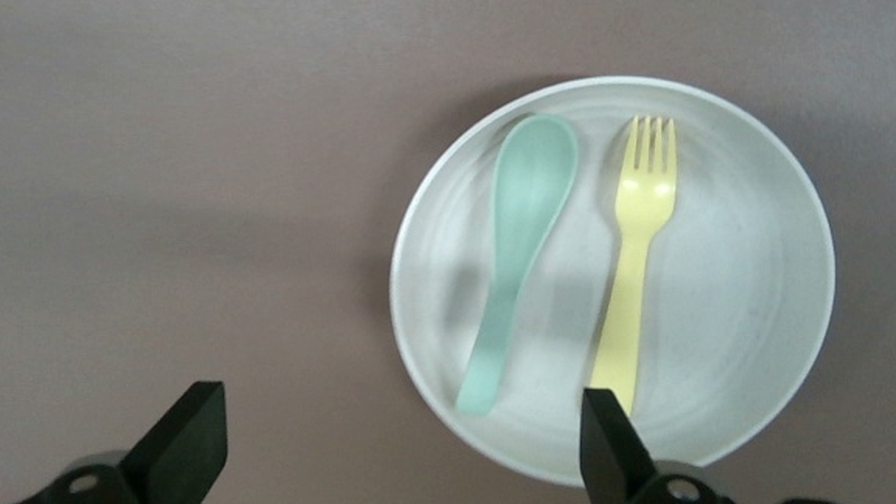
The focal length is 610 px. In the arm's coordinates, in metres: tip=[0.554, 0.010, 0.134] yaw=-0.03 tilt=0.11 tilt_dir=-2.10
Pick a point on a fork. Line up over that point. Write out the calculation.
Fork: pixel (646, 190)
Spot straight below the gripper: (436, 266)
Gap right in the image: about 0.099 m
Gap up in the image: about 0.039 m
Image right, in the arm's axes = (cos(yaw), sin(yaw)) = (cos(-0.03), sin(-0.03)) = (1.000, -0.030)
Image up, in the arm's axes = (-sin(yaw), cos(yaw)) = (0.030, 1.000)
Move = gap right * image right + gap up * image up = 0.099 * (1.000, -0.030) + 0.039 * (0.030, 1.000) = (0.100, 0.036) m
Target = tip + move = (0.554, 0.010) + (0.100, 0.036) = (0.654, 0.046) m
Length of the move = sqrt(0.100^2 + 0.036^2) = 0.106 m
Already lined up (within 0.02 m)? 0.106 >= 0.02, so no
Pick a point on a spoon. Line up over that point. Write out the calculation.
Spoon: pixel (539, 154)
Spot straight below the gripper: (436, 266)
Gap right in the image: about 0.049 m
Gap up in the image: about 0.057 m
Image right, in the arm's axes = (cos(yaw), sin(yaw)) = (cos(-0.03), sin(-0.03)) = (1.000, -0.030)
Image up, in the arm's axes = (-sin(yaw), cos(yaw)) = (0.030, 1.000)
Move = gap right * image right + gap up * image up = 0.049 * (1.000, -0.030) + 0.057 * (0.030, 1.000) = (0.051, 0.056) m
Target = tip + move = (0.554, 0.010) + (0.051, 0.056) = (0.605, 0.066) m
Length of the move = sqrt(0.051^2 + 0.056^2) = 0.076 m
Already lined up (within 0.02 m)? 0.076 >= 0.02, so no
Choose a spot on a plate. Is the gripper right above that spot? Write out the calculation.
Plate: pixel (739, 283)
Spot straight below the gripper: (436, 266)
Gap right in the image: about 0.149 m
Gap up in the image: about -0.011 m
Image right, in the arm's axes = (cos(yaw), sin(yaw)) = (cos(-0.03), sin(-0.03)) = (1.000, -0.030)
Image up, in the arm's axes = (-sin(yaw), cos(yaw)) = (0.030, 1.000)
Move = gap right * image right + gap up * image up = 0.149 * (1.000, -0.030) + (-0.011) * (0.030, 1.000) = (0.149, -0.015) m
Target = tip + move = (0.554, 0.010) + (0.149, -0.015) = (0.703, -0.005) m
Length of the move = sqrt(0.149^2 + (-0.015)^2) = 0.150 m
Lined up (within 0.02 m)? 0.150 >= 0.02, so no
